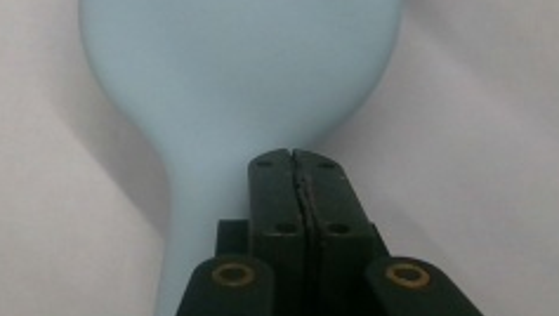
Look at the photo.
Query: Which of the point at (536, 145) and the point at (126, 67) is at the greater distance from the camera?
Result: point at (536, 145)
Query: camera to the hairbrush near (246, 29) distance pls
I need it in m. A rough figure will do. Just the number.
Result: 0.11
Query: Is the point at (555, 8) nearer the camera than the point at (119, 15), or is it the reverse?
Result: point at (119, 15)
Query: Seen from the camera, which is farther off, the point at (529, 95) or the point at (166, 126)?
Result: point at (529, 95)
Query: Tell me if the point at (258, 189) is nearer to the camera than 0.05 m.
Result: no
